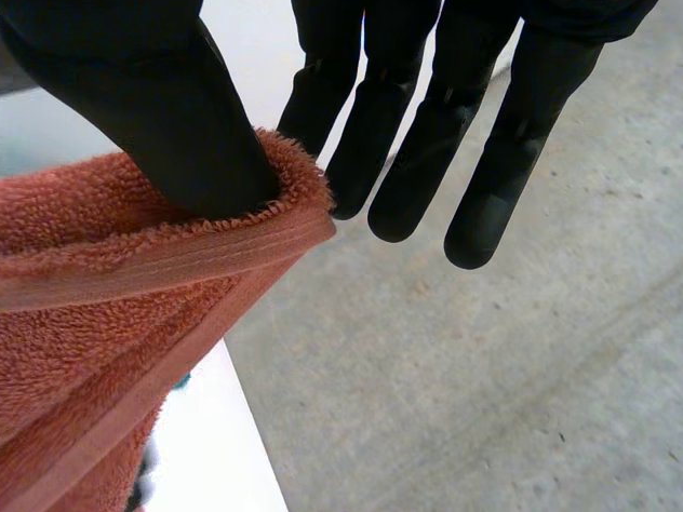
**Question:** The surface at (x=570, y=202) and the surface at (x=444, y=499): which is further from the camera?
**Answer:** The surface at (x=570, y=202).

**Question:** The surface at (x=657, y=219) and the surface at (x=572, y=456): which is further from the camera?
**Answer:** The surface at (x=657, y=219).

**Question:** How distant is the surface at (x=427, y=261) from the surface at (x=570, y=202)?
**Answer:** 10.8 inches.

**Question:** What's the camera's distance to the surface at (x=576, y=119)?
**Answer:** 33.0 inches.

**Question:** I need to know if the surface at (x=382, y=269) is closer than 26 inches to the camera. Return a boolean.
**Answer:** False

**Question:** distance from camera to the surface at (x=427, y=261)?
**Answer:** 32.7 inches.

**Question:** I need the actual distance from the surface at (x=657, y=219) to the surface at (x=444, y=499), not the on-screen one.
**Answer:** 21.8 inches.

